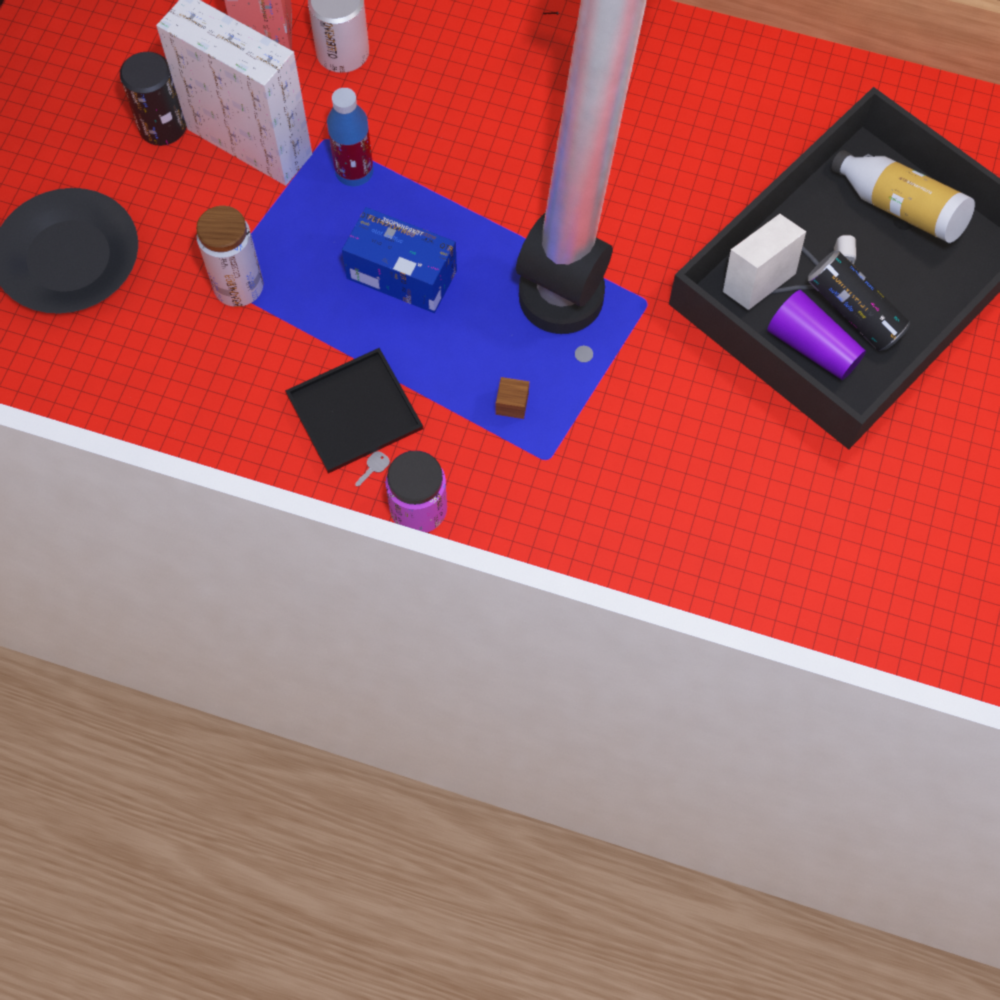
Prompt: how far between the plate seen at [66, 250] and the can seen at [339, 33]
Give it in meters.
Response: 0.46 m.

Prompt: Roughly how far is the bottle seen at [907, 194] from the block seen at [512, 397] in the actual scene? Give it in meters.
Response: 0.57 m.

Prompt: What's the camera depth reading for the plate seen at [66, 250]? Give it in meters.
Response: 2.02 m.

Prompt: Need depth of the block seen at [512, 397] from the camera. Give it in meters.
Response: 1.90 m.

